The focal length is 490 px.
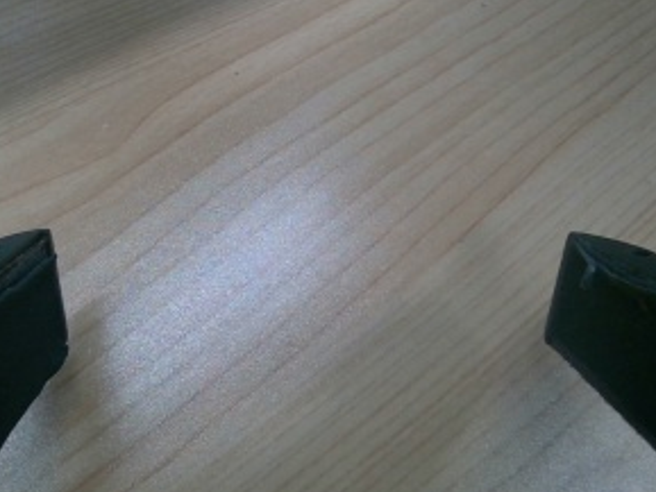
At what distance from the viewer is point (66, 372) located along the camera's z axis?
0.095 meters

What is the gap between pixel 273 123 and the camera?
5.11 inches

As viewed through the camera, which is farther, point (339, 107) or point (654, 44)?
point (654, 44)

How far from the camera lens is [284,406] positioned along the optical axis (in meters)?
0.100

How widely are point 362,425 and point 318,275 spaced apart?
3.4cm

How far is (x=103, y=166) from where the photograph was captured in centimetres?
11.6

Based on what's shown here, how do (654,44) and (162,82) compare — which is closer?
(162,82)

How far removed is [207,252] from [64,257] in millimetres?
32

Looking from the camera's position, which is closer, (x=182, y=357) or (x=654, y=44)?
(x=182, y=357)

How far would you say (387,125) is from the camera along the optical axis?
0.445 feet

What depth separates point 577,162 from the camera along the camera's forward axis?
14.1 centimetres

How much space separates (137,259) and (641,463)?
4.58 inches

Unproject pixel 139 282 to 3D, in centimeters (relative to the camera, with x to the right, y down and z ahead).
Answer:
(-4.2, 0.8, 10.6)

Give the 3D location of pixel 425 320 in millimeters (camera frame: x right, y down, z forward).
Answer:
(22, 17, 114)

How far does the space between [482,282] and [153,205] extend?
0.080 meters

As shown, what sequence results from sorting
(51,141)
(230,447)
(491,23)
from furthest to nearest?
(491,23)
(51,141)
(230,447)

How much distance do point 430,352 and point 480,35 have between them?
4.00 inches

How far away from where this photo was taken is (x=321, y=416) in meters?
0.101

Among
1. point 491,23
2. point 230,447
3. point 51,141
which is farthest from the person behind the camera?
point 491,23

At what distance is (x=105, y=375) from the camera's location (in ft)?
0.316

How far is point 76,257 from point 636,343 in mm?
106

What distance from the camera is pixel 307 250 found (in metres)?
0.116

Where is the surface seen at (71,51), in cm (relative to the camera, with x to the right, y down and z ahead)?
(-7.0, -5.4, 12.9)
